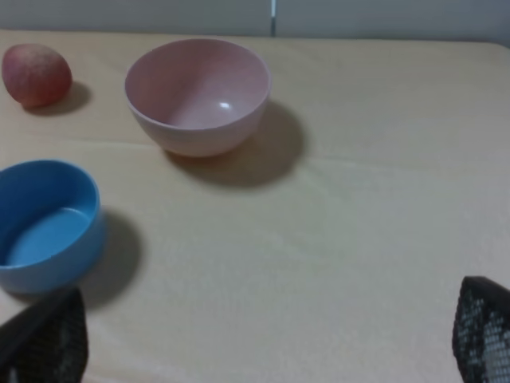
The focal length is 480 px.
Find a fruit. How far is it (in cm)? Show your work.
Position in the image: (36, 73)
Opposite edges: (28, 44), (44, 106)
Size in pixels = sqrt((44 - 28)^2 + (106 - 44)^2) = 64 px
Physical size: about 6.9 cm
Distance = focal length * physical size / size in pixels = 480 * 6.9 / 64 = 51.8 cm
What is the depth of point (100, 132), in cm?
54.8
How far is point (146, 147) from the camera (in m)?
0.53
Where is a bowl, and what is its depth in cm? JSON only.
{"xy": [197, 96], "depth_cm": 56.5}
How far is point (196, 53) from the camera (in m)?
0.54
